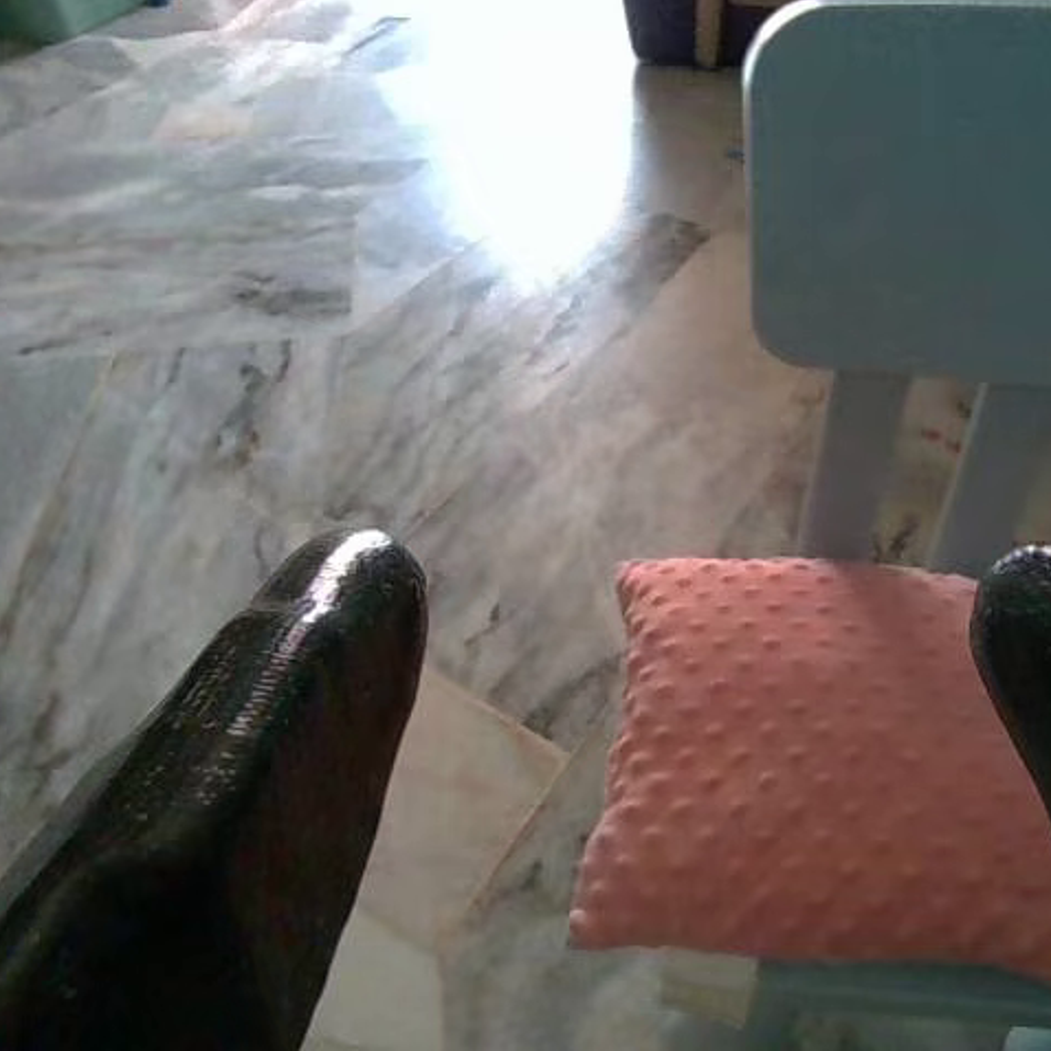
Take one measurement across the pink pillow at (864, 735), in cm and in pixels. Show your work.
True size ≈ 22.5 cm
Opposite edges: (845, 957), (880, 565)
Size in pixels = sqrt((880 - 845)^2 + (957 - 565)^2) = 394 px
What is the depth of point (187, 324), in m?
1.25
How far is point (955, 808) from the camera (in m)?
0.43
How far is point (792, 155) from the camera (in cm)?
43.3
